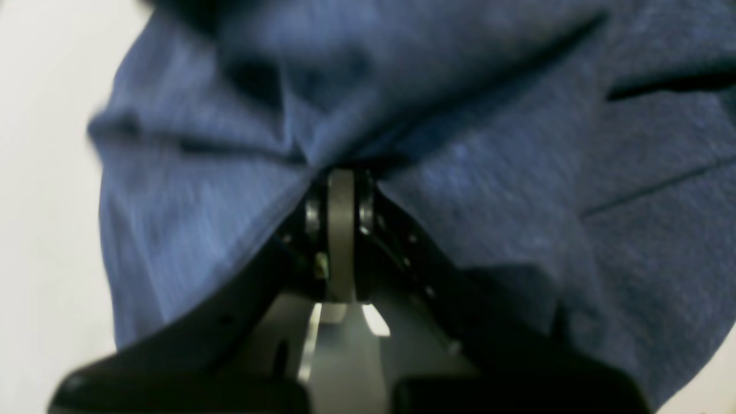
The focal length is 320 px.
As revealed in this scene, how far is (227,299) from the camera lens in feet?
0.202

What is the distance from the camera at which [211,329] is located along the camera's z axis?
0.053 meters

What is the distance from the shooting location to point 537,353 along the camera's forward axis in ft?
0.166

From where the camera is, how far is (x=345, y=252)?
0.090 m

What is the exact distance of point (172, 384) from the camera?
0.039 metres

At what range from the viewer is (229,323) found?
5.5 cm
